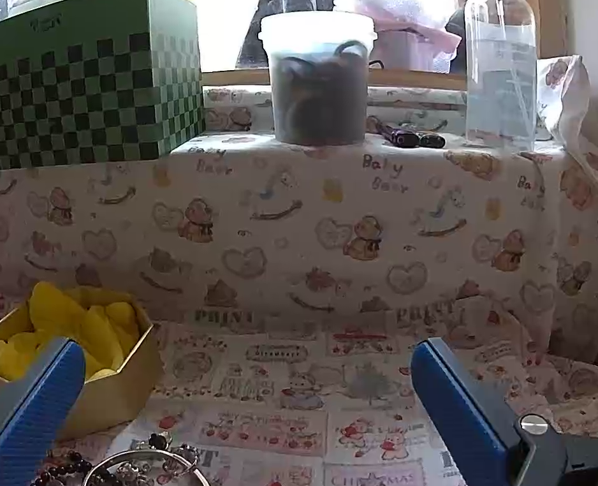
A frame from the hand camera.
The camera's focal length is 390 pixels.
which one closer to camera, the point at (21, 114) or the point at (88, 483)?
=> The point at (88, 483)
which one closer to camera, the point at (289, 57) or the point at (311, 459)?
=> The point at (311, 459)
which one closer to camera, the point at (147, 233) or the point at (169, 70)?
=> The point at (169, 70)
Estimate the distance that separates the point at (392, 335) and the point at (88, 483).
=> 23.5 centimetres
How far does the point at (21, 114) sit from the point at (311, 459)?
=> 32.6 centimetres
How far does the camera sit from the point at (392, 335)?
=> 29.6 centimetres
I'd like to know the distance between the point at (169, 70) and the point at (289, 57).
=> 9.4 centimetres
